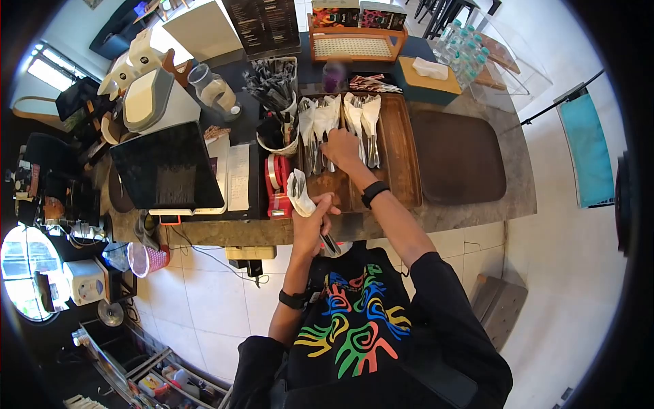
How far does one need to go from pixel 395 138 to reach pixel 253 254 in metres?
0.551

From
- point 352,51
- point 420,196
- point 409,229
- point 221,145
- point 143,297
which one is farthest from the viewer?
point 143,297

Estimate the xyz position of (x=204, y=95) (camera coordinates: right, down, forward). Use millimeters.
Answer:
(-258, -259, 395)

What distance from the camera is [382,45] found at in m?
0.595

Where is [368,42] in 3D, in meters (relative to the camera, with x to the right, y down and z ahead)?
(0.207, -0.619, 0.598)

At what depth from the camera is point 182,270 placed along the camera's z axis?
1.579 metres

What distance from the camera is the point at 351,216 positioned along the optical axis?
22.45 inches

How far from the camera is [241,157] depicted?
0.494 metres

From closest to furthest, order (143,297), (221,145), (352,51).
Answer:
1. (221,145)
2. (352,51)
3. (143,297)

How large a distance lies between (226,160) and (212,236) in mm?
249

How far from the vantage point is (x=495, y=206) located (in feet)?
1.772

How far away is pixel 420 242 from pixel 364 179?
6.56 inches

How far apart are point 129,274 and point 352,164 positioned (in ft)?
8.455

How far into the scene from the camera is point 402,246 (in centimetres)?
34.5

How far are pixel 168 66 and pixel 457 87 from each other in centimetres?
100.4

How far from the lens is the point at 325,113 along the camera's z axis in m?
0.545

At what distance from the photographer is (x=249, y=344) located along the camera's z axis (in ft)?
1.151

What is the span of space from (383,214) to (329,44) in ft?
2.138

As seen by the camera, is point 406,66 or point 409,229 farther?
point 406,66

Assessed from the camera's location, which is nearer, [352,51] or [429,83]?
[429,83]

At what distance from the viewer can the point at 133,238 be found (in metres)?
0.618

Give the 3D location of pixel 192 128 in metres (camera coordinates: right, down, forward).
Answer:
(-0.172, -0.109, 0.247)
